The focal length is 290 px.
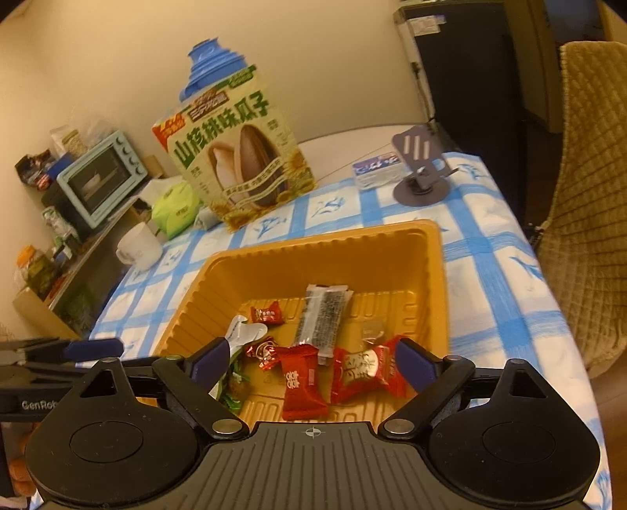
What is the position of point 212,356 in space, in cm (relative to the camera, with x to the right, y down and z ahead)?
(-4.0, 3.3, 10.8)

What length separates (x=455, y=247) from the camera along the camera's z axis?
30.0cm

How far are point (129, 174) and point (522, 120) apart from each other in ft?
5.27

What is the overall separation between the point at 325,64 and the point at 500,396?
44.92 inches

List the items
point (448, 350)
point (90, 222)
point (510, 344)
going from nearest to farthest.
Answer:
point (448, 350) → point (510, 344) → point (90, 222)

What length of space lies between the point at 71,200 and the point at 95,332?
75.2 centimetres

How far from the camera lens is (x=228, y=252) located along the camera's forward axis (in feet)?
1.15

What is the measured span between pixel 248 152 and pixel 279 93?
71.8cm

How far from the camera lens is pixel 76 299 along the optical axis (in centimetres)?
105.6

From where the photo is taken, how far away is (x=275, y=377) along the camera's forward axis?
27.5 cm

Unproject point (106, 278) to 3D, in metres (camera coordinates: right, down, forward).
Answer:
(-1.079, 0.036, 1.256)

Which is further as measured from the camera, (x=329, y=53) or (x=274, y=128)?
(x=329, y=53)

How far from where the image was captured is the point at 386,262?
0.915 feet

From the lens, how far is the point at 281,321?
0.32 m

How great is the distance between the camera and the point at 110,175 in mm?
1084

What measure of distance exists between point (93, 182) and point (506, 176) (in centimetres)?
161.6

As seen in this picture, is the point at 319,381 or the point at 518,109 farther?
the point at 518,109

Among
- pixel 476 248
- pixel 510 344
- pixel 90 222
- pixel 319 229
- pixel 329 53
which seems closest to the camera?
pixel 510 344

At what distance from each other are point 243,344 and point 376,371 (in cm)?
14.7

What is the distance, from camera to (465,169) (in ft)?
1.29

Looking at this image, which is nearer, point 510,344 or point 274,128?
point 510,344

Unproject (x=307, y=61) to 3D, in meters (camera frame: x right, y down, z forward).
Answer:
(-0.022, -0.775, 0.877)

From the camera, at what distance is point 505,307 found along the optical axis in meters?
0.23
